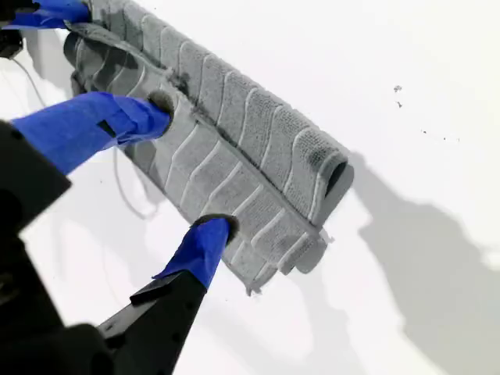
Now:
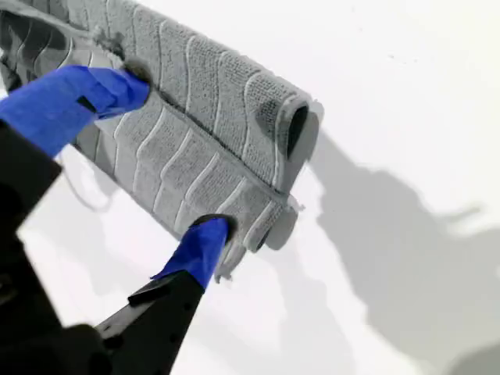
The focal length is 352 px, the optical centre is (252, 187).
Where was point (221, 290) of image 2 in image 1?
[250, 302]
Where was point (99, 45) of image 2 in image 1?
[170, 83]
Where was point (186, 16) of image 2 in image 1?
[247, 70]
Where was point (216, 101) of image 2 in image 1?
[266, 143]
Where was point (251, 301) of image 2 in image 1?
[278, 316]
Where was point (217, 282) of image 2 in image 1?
[248, 295]
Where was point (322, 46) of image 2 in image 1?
[362, 112]
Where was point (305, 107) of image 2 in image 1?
[345, 162]
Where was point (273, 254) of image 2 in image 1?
[303, 278]
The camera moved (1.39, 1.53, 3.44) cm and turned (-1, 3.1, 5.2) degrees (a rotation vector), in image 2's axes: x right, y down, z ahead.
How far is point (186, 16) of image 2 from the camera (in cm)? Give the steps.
Match in image 1: (247, 70)
Lens distortion: small
With the camera's turn undone = (247, 70) rotated by (1, -3.1, -5.2) degrees = (217, 65)
Disparity in y = 65 − 16 = 49 px
Pixels from centre = 65 − 187 = -122 px
Depth = (focal length × move down − pixels from centre × move ahead) / disparity = (352 × 1.53 − (-122) × 3.44) / 49 = (538.56 − (-419.68)) / 49 = 958.24 / 49 = 19.6 cm
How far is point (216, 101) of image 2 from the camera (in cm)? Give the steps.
Match in image 1: (266, 143)
Lens distortion: small
With the camera's turn undone = (266, 143) rotated by (1, -3.1, -5.2) degrees = (243, 137)
Disparity in y = 137 − 101 = 36 px
Pixels from centre = 137 − 187 = -50 px
Depth = (focal length × move down − pixels from centre × move ahead) / disparity = (352 × 1.53 − (-50) × 3.44) / 36 = (538.56 − (-172)) / 36 = 710.56 / 36 = 19.7 cm
